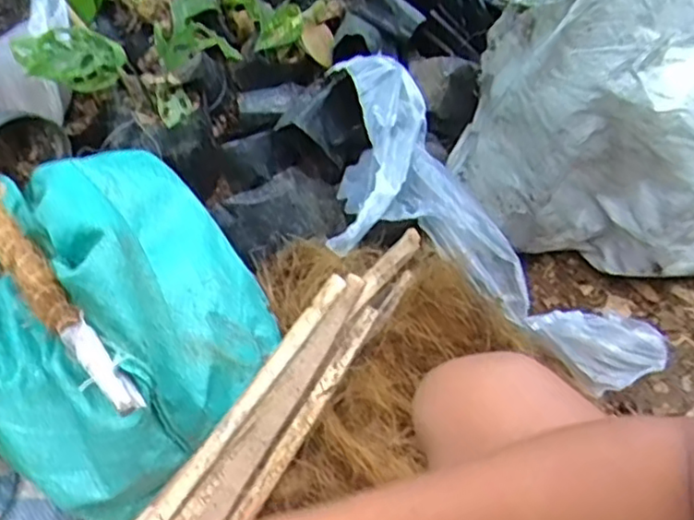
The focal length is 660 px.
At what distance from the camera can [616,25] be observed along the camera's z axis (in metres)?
0.643

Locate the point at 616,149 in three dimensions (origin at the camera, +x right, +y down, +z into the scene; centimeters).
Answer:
(31.0, -12.7, 75.9)

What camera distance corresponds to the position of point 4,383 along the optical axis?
0.612 m

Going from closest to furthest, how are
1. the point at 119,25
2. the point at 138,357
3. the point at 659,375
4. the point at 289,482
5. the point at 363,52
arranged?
the point at 138,357, the point at 289,482, the point at 659,375, the point at 363,52, the point at 119,25

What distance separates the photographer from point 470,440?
17.82 inches

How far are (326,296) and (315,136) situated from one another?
0.251m

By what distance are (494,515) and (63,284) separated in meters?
0.445

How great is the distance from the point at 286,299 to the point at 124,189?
22.8cm

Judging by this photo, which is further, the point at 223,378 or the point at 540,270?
the point at 540,270

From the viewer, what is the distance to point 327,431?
2.340 ft

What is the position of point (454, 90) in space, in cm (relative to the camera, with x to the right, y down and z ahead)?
(14.9, -23.5, 91.7)

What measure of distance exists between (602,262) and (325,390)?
0.440m

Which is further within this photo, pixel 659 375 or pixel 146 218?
pixel 659 375

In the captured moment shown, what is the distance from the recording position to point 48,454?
621 mm

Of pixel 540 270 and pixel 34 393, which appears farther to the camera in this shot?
pixel 540 270

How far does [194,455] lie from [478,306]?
353mm

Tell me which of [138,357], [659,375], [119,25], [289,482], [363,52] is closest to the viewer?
[138,357]

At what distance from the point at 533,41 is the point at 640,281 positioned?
35.1cm

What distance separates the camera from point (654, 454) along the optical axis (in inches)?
13.73

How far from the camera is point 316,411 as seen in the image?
0.721 m

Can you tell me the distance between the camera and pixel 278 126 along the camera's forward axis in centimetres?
89.9

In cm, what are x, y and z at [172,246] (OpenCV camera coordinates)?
(-19.5, -1.5, 73.8)

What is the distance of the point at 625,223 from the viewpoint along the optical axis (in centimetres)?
83.0
